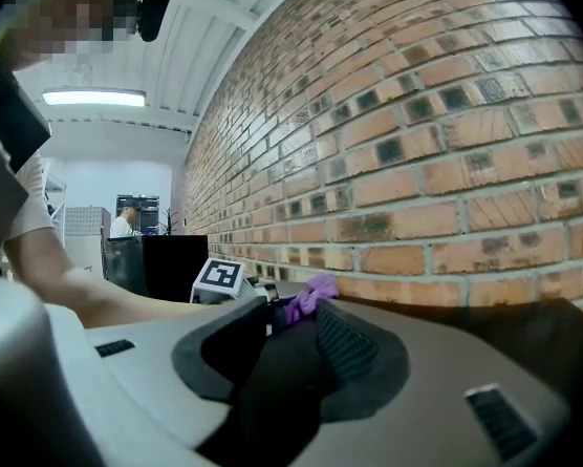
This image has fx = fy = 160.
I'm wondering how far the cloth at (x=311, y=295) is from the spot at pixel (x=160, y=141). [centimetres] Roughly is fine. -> around 300 cm
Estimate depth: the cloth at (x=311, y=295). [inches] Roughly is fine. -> around 10 in
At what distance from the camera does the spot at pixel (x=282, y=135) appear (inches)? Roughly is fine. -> around 17 in
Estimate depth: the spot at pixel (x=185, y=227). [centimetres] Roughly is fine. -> around 198 cm
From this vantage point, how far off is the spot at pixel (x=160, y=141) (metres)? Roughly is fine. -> around 1.78 m
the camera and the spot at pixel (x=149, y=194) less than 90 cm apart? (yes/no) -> no
